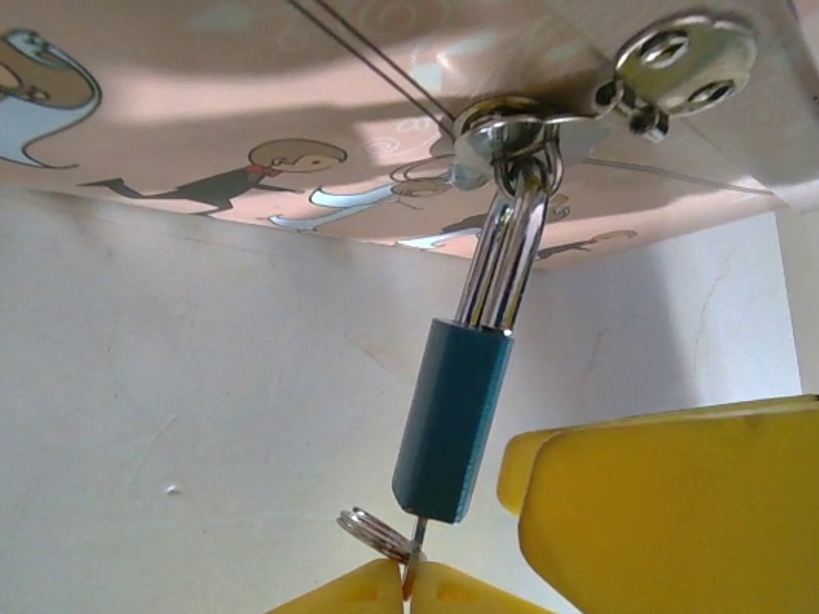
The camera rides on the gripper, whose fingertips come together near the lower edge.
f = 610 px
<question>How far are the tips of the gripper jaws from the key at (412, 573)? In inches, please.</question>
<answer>about 0.4 in</answer>
